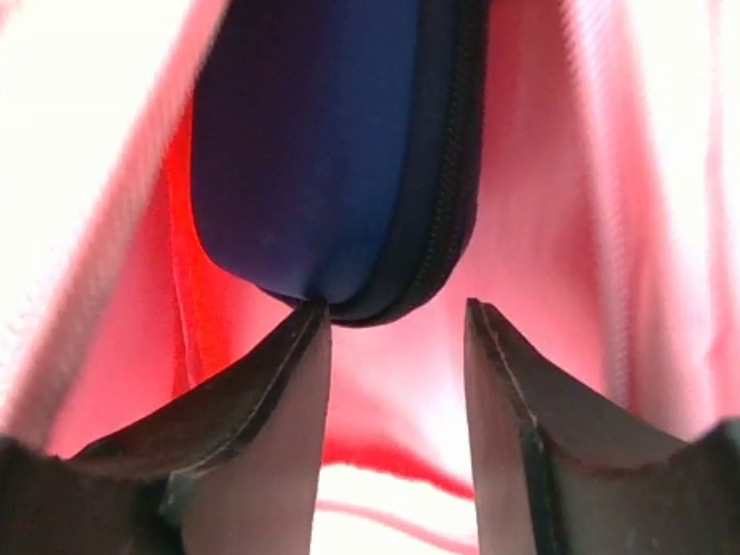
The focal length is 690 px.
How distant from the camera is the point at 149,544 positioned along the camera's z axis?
5.4 centimetres

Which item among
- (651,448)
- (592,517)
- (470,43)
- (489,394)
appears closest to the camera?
(592,517)

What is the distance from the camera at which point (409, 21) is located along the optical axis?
0.393 ft

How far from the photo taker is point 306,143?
134 millimetres

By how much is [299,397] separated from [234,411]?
0.023 meters

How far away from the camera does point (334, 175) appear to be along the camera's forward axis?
131mm

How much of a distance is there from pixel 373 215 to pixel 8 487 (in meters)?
0.097

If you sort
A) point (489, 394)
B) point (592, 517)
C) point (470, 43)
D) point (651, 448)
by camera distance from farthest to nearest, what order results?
1. point (470, 43)
2. point (489, 394)
3. point (651, 448)
4. point (592, 517)

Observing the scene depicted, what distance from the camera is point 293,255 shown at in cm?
14.3

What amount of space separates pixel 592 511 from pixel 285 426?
0.055m

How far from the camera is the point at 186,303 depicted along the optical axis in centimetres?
21.1

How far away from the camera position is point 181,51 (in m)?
0.103

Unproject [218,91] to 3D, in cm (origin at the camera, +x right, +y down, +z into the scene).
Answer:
(-3.2, -4.0, 14.6)

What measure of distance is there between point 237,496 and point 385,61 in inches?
3.21

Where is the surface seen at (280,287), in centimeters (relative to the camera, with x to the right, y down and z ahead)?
(-1.9, 0.2, 14.9)

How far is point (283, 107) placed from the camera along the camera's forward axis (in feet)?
0.443

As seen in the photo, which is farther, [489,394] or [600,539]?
[489,394]

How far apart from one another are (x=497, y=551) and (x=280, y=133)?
8.6 cm

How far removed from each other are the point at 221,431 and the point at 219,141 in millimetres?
84

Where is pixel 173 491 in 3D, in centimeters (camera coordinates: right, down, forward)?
(-1.5, 1.6, 5.2)

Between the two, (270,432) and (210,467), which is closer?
(210,467)

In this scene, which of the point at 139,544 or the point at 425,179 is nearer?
the point at 139,544

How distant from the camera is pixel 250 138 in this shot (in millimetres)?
143
